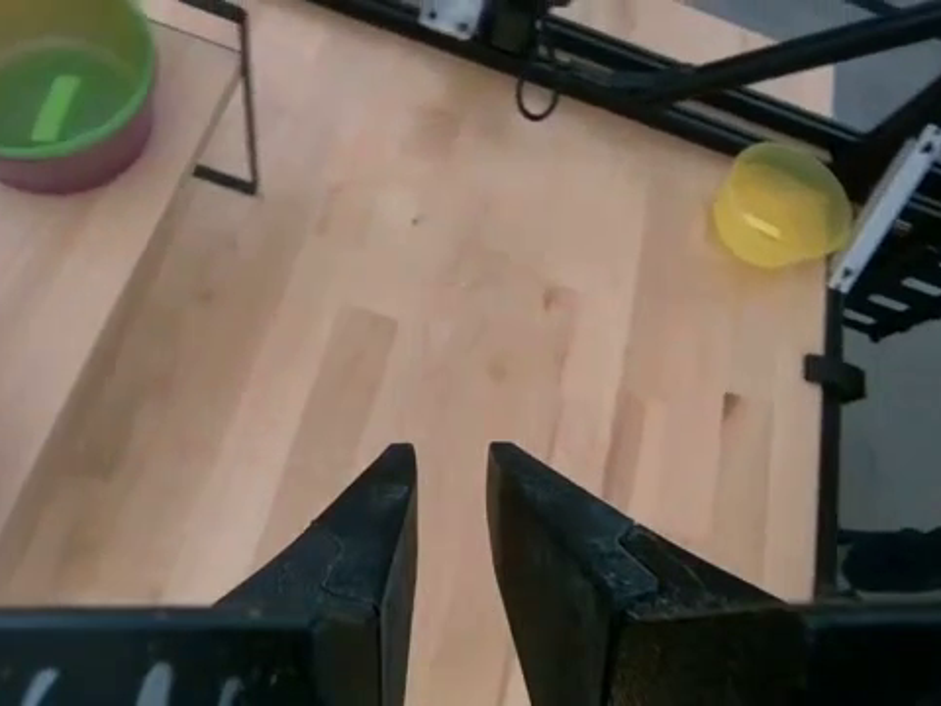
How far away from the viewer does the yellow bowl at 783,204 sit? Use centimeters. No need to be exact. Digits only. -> 59
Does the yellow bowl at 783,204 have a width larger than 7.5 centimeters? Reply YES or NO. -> YES
